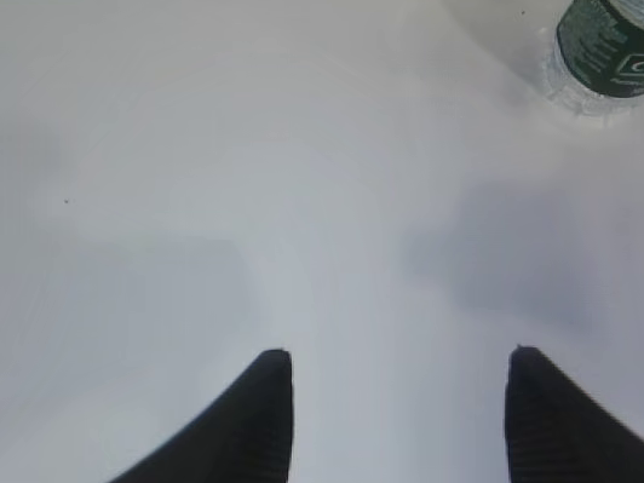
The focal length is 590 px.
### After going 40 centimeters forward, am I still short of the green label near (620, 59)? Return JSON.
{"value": false}

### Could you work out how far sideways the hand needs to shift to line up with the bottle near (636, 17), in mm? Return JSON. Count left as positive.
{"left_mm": -97}

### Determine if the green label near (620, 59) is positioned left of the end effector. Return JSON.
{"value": false}

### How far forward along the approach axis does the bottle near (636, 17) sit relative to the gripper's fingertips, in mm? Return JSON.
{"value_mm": 158}

